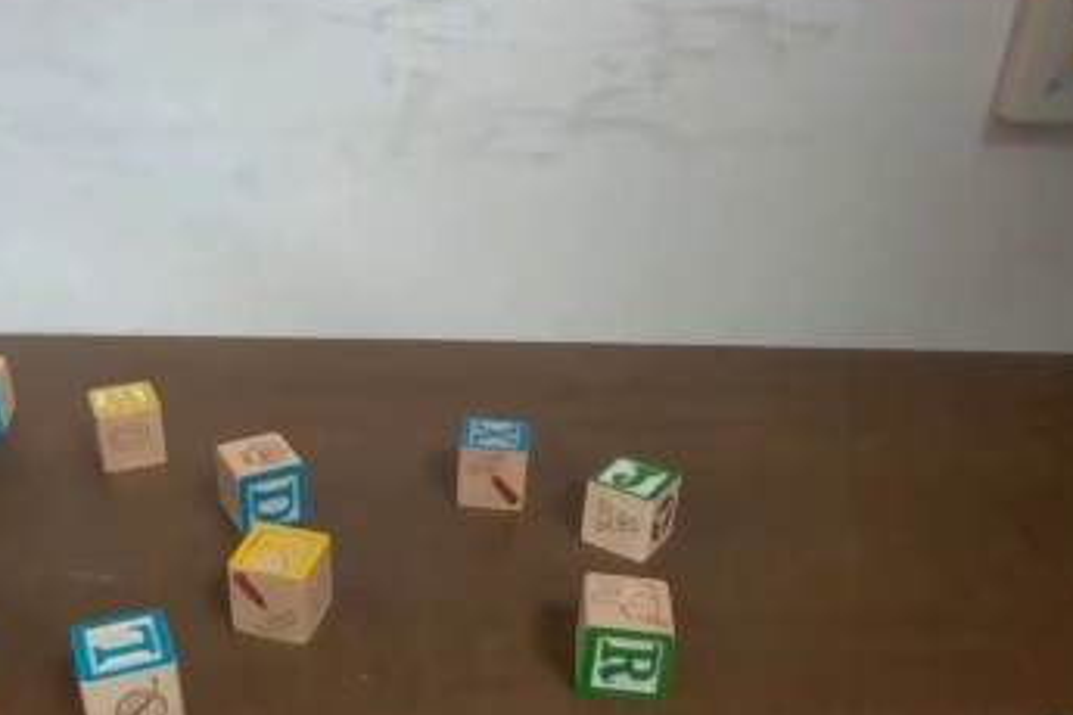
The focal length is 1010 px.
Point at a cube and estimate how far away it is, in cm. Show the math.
Location: (122, 648)
Edge pixels: (83, 690), (174, 671)
Span in pixels = sqrt((174 - 83)^2 + (690 - 671)^2) = 93 px
Actual span ≈ 2.8 cm
Distance from the camera = focal length * actual span / span in pixels = 1010 * 2.8 / 93 = 30.4 cm
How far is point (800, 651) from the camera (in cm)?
37.8
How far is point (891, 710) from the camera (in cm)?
35.2
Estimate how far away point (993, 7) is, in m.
0.537
